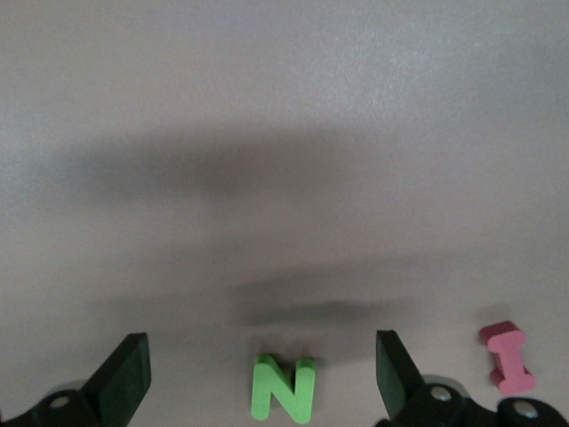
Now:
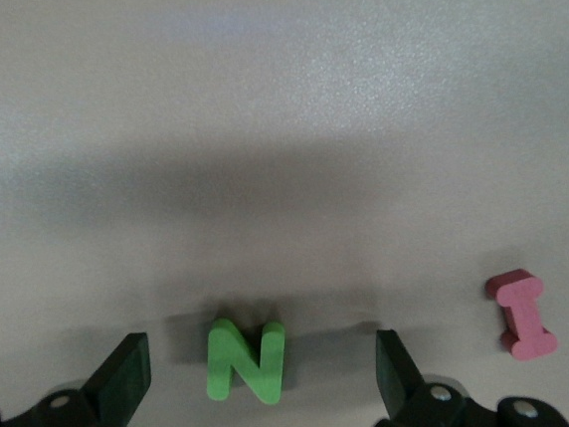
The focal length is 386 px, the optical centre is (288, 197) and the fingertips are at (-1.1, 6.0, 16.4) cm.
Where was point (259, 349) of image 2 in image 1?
[294, 379]
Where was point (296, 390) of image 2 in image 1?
[324, 412]
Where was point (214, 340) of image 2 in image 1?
[258, 373]
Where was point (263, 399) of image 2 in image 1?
[296, 419]
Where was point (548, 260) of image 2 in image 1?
[531, 314]
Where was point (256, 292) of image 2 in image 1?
[291, 334]
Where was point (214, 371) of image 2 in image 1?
[257, 396]
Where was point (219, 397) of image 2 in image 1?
[260, 417]
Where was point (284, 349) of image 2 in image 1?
[314, 380]
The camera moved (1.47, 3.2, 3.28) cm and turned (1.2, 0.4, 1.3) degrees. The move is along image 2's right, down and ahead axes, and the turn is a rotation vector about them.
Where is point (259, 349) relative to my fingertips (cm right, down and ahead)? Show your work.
In image 1: (294, 379)
Lens distortion: small
Without the rotation = (294, 379) rotated by (-1.2, -0.4, -1.3) degrees = (296, 389)
Parallax in y = 389 - 349 = 40 px
Pixels from centre = 389 - 197 = 192 px
Depth = (focal length * move down - pixels from centre * move ahead) / parallax = (386 * 3.2 - 192 * 3.28) / 40 = (1235.2 - 629.76) / 40 = 605.44 / 40 = 15.1 cm
Right of the camera = (x - centre x) * depth / focal length = (259 - 288) * 15.1 / 386 = -1.1 cm
Down from the camera = (y - centre y) * depth / focal length = (349 - 197) * 15.1 / 386 = 5.9 cm
Offset = (right, down, depth) - fingertips = (-1.1, 5.9, 15.1) - (-1.1, 6.0, 16.4) = (0.0, -0.1, -1.3) cm
If I closed now, would that point be between the fingertips? yes
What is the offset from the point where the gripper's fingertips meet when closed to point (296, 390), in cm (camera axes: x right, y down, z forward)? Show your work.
In image 1: (324, 412)
Lens distortion: small
Without the rotation = (324, 412) rotated by (-1.2, -0.4, -1.3) degrees = (327, 422)
Parallax in y = 422 - 390 = 32 px
Pixels from centre = 422 - 197 = 225 px
Depth = (focal length * move down - pixels from centre * move ahead) / parallax = (386 * 3.2 - 225 * 3.28) / 32 = (1235.2 - 738) / 32 = 497.2 / 32 = 15.5 cm
Right of the camera = (x - centre x) * depth / focal length = (296 - 288) * 15.5 / 386 = 0.3 cm
Down from the camera = (y - centre y) * depth / focal length = (390 - 197) * 15.5 / 386 = 7.8 cm
Offset = (right, down, depth) - fingertips = (0.3, 7.8, 15.5) - (-1.1, 6.0, 16.4) = (1.4, 1.8, -0.9) cm
If I closed now, would that point be between the fingertips? no
